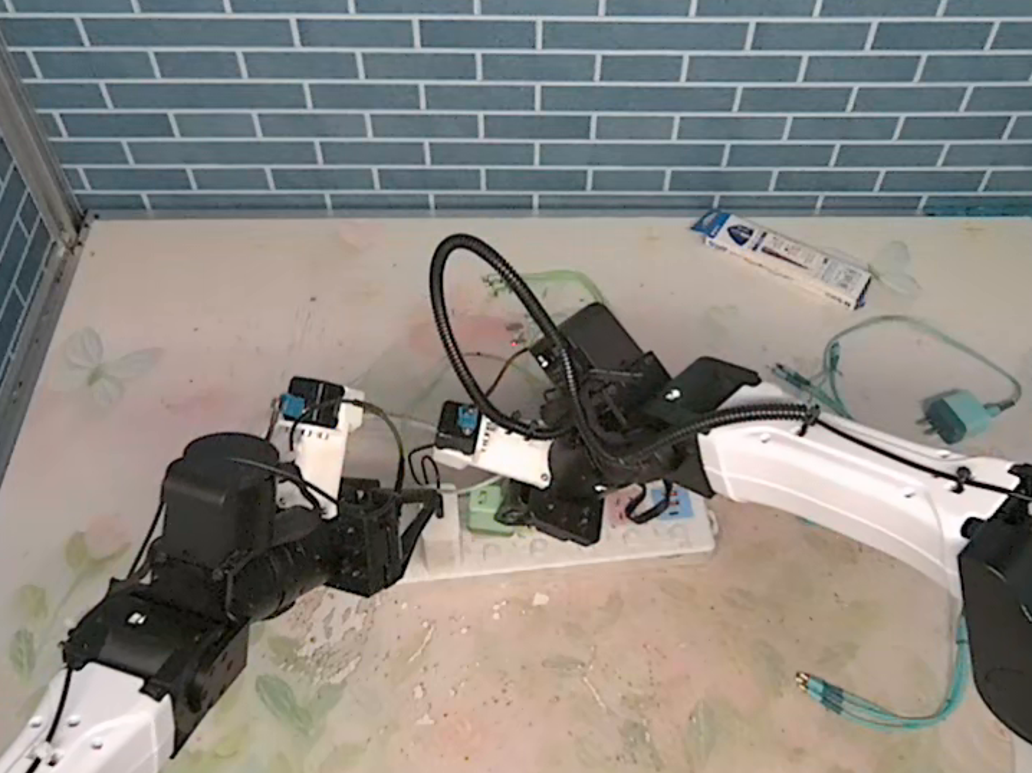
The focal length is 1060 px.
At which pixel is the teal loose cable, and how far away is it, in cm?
(835, 696), 87.9 cm
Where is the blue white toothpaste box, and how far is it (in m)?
(799, 265), 1.178 m
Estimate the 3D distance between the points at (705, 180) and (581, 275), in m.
0.205
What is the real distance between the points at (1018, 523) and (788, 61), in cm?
68.5
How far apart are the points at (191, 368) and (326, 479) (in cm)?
44.4
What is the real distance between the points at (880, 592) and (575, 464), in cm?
35.4
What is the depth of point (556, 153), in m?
1.214
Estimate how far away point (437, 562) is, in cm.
90.1
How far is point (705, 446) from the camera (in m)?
0.642
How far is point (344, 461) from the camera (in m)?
0.731
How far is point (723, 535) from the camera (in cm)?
97.9
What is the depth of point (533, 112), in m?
1.170
